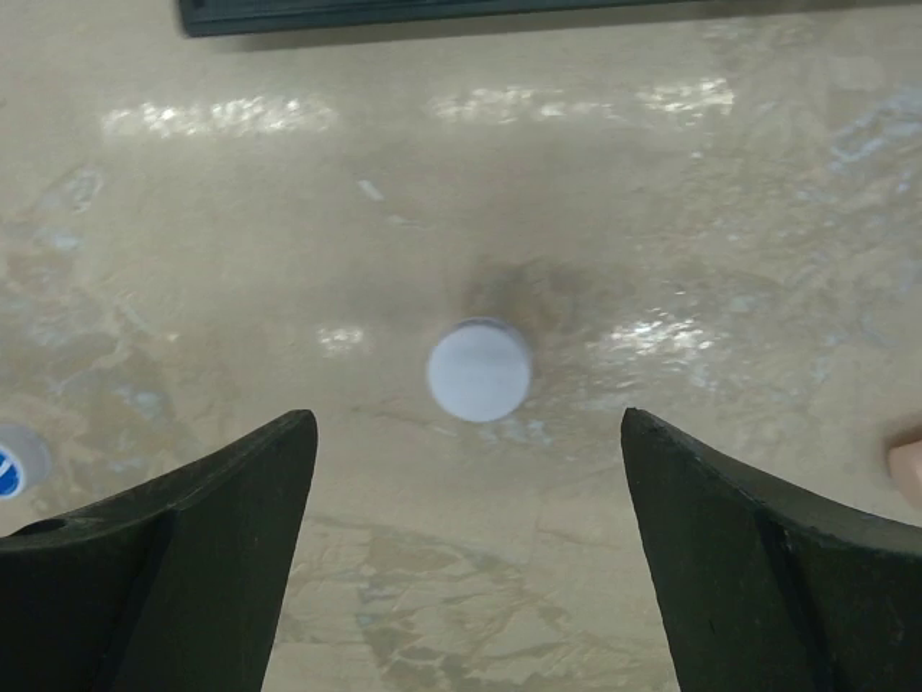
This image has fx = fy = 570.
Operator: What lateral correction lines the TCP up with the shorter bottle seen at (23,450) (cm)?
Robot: left 20 centimetres
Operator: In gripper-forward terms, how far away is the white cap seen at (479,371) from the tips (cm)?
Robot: 5 centimetres
